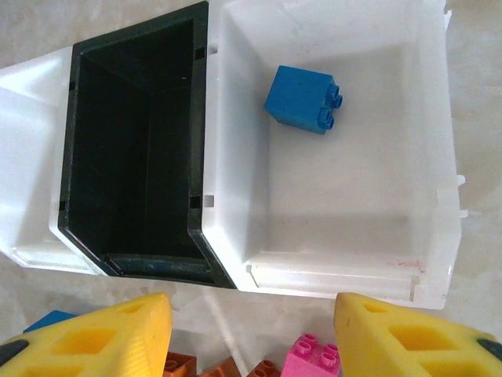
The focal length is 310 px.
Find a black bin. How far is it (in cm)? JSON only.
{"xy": [133, 150], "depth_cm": 27.3}
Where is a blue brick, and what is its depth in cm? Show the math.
Pixel: (302, 100)
Edges: (270, 89), (337, 108)
Size in pixels = sqrt((337 - 270)^2 + (108 - 89)^2) = 70 px
Actual size: about 4.9 cm
Distance from the camera = focal length * actual size / size in pixels = 310 * 4.9 / 70 = 21.7 cm
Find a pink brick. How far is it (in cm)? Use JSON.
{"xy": [318, 356], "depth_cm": 19.4}
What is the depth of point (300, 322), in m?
0.220
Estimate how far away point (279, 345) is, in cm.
22.5
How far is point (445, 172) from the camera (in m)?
0.127
